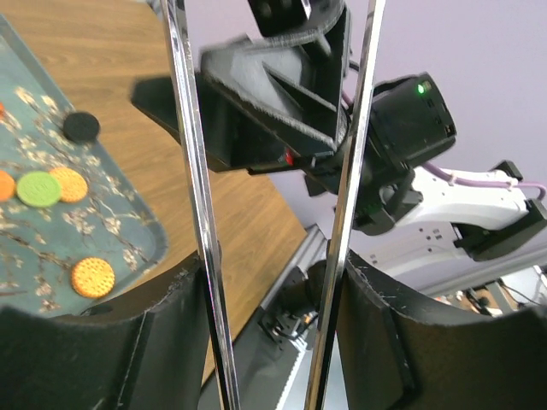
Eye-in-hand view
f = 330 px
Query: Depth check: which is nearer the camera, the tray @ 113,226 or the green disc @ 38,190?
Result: The green disc.
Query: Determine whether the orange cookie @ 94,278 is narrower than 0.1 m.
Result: Yes.
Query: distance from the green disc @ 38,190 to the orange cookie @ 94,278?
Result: 12.3 cm.
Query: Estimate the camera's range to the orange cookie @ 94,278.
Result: 39.3 cm.
